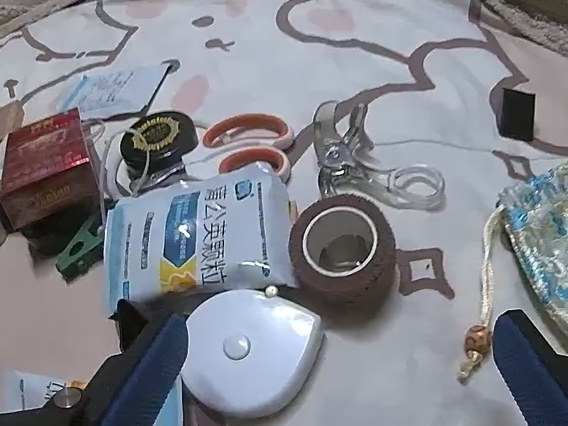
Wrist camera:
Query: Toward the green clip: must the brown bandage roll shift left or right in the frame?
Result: left
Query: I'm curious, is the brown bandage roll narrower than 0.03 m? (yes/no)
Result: No
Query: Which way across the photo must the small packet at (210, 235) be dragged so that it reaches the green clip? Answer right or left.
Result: left
